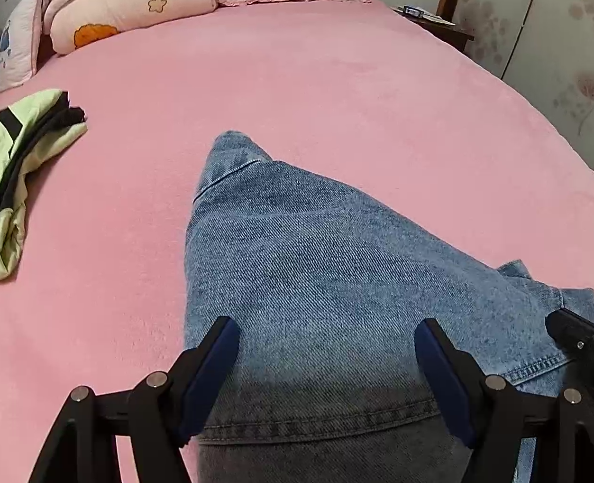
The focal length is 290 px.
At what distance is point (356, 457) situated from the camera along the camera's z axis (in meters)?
0.083

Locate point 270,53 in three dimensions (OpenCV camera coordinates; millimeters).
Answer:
(-54, -334, 440)

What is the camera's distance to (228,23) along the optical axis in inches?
23.68

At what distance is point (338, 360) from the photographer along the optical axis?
0.101m

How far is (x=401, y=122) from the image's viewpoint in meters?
0.310

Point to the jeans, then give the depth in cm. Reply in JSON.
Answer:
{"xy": [325, 267], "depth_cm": 12.3}

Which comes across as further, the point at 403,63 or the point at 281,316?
the point at 403,63

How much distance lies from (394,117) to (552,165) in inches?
10.34

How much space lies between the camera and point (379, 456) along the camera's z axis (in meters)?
0.083

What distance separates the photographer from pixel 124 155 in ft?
0.857

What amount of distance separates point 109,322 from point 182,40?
0.647m

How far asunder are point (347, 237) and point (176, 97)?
1.098 ft

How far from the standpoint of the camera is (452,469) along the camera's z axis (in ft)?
0.255

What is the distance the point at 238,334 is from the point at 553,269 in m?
0.273

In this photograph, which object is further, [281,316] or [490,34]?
[490,34]

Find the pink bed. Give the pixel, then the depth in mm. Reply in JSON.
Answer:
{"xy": [325, 82], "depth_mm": 365}

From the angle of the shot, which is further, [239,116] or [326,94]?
[326,94]

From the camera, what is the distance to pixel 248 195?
15.2 cm

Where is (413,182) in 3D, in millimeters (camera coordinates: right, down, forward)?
(106, -55, 248)
